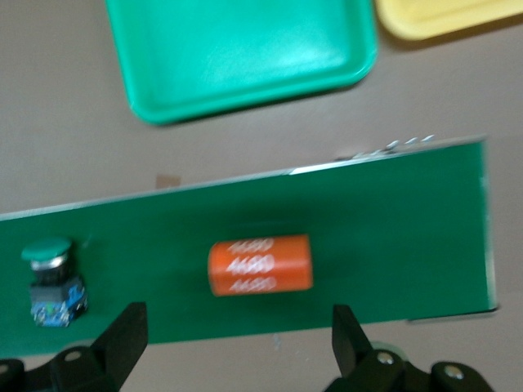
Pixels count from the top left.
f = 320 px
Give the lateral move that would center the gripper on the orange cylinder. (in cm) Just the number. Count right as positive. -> +1.8
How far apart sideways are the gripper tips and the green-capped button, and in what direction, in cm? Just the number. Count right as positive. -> -19.3
